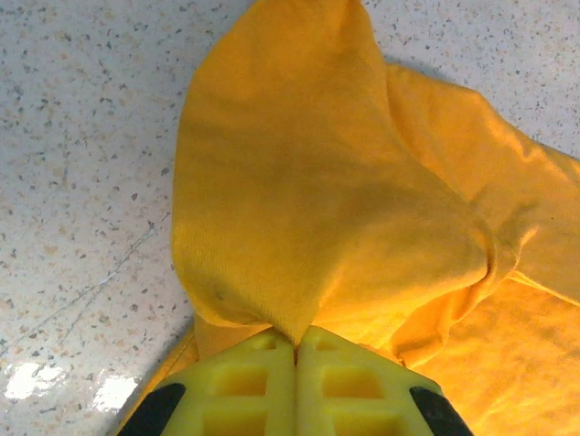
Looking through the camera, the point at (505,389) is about 23 cm away.
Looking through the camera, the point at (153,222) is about 17 cm away.
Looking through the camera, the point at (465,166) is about 22 cm away.
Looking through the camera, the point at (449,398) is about 22 cm away.
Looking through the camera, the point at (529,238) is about 23 cm away.
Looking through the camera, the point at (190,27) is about 18 cm away.
